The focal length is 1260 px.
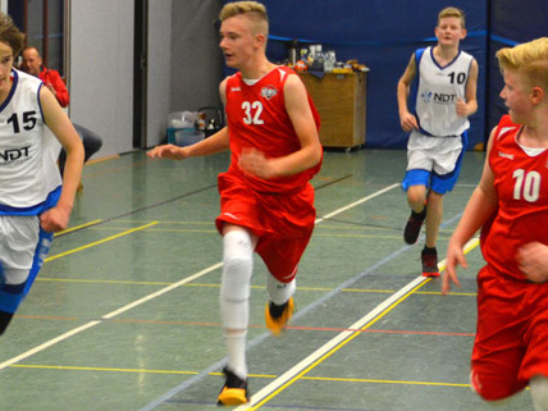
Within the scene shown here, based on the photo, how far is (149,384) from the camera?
616 cm

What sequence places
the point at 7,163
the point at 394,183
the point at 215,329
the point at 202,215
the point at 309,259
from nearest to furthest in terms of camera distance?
the point at 7,163
the point at 215,329
the point at 309,259
the point at 202,215
the point at 394,183

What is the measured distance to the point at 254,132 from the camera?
588cm

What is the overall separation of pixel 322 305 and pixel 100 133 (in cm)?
992

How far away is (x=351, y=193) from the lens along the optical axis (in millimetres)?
13940

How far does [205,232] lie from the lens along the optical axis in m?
11.2

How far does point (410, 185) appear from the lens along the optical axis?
911cm

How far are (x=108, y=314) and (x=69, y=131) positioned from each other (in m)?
2.58

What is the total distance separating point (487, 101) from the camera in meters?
19.3

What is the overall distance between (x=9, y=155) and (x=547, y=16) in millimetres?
14748

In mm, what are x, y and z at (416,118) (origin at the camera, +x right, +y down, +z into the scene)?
(1054, -644, 9386)

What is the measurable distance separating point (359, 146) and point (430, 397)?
13.5m

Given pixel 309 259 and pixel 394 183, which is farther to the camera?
pixel 394 183

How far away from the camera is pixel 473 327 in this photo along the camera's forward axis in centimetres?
751

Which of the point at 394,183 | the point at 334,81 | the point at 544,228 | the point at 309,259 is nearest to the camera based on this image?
the point at 544,228

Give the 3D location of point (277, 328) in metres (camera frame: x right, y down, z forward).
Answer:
(0.02, 0.64, 6.52)

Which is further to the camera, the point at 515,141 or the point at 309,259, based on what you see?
the point at 309,259

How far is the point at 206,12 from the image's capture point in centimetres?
2011

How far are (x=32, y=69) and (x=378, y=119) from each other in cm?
762

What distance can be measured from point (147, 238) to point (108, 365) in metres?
4.31

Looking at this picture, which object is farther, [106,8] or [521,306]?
[106,8]

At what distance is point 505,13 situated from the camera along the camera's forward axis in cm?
1907

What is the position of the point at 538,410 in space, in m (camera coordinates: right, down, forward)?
(0.85, 0.66, 4.08)
